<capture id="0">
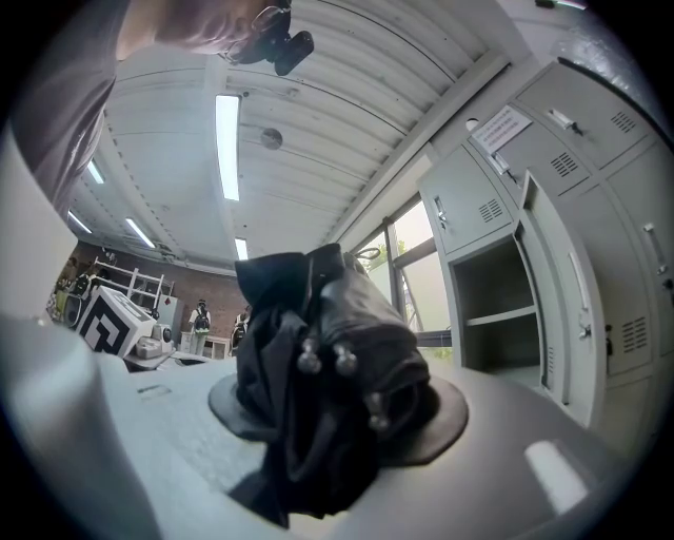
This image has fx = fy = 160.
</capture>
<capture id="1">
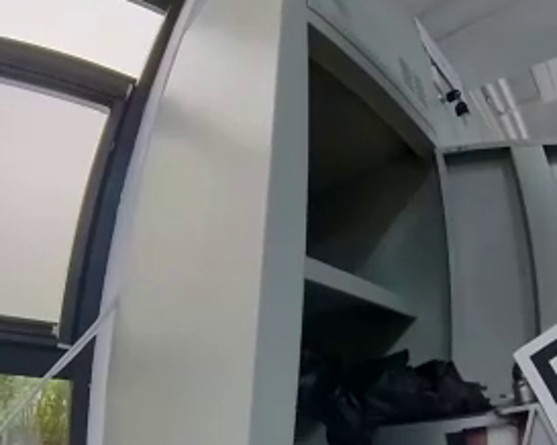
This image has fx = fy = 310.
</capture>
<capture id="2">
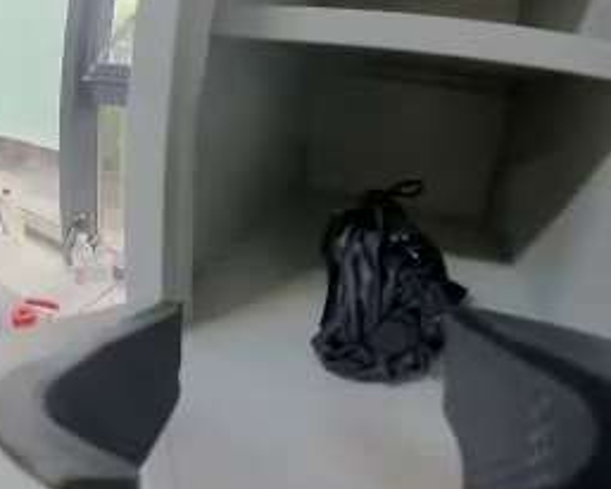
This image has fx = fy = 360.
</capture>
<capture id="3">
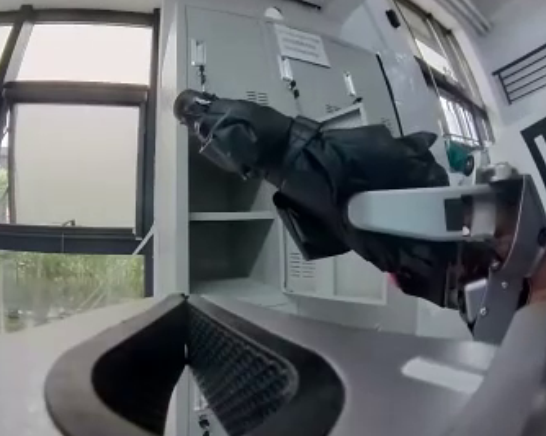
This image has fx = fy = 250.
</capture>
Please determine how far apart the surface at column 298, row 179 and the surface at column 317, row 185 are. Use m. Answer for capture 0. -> 0.26 m.
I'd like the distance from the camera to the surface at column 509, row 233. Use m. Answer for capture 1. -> 0.34 m.
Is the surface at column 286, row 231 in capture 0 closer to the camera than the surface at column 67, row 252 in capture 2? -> No.
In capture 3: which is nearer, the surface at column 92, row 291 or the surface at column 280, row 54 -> The surface at column 280, row 54.
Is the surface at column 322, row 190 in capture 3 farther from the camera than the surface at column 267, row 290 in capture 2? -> No.
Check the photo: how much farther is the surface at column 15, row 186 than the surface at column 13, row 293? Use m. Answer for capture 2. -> 0.35 m.
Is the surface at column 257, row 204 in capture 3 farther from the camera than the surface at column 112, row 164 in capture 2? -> No.
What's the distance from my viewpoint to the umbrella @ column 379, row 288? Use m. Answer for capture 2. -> 0.20 m.
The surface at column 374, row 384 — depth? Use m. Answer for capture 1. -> 0.21 m.
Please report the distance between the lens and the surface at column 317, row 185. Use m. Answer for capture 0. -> 2.00 m.
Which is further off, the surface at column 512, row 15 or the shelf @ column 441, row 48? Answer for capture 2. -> The surface at column 512, row 15.
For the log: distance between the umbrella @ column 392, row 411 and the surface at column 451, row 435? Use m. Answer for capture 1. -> 0.05 m.
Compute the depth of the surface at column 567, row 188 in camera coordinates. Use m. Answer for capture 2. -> 0.26 m.
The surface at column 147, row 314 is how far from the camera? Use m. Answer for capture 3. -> 0.09 m.
